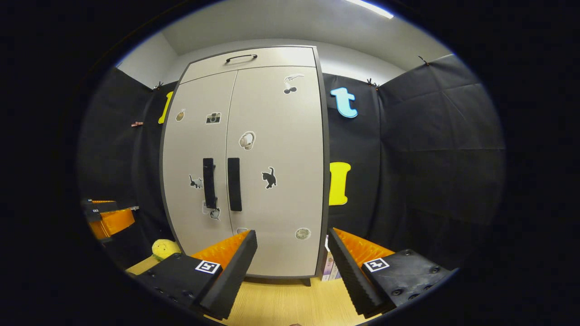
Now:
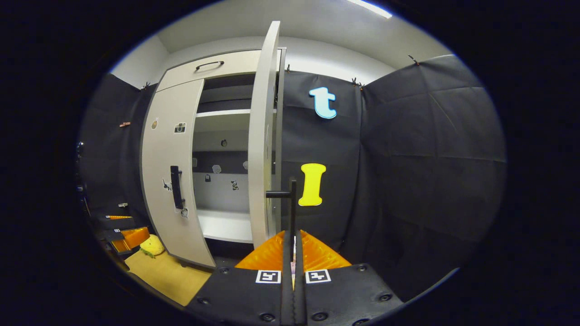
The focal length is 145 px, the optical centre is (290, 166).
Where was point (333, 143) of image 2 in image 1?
[356, 142]
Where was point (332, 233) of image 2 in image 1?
[357, 229]
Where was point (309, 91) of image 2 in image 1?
[330, 91]
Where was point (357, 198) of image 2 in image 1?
[380, 194]
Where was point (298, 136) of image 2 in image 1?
hidden
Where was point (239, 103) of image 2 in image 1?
hidden
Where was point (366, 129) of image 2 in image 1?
[385, 128]
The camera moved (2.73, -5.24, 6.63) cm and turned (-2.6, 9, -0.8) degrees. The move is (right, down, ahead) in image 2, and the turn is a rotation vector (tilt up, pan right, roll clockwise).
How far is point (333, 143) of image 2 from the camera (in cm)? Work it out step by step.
Same point in image 1: (356, 142)
Lens distortion: small
With the camera's turn undone = (356, 142) rotated by (2.6, -9, 0.8) degrees = (331, 137)
Shift in y = 137 - 143 = -6 px, too small to triangulate
Depth by eye ≈ 79.6 cm
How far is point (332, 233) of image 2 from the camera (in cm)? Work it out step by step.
Same point in image 1: (357, 229)
Lens distortion: too large to triangulate
Depth by eye ≈ 83.6 cm
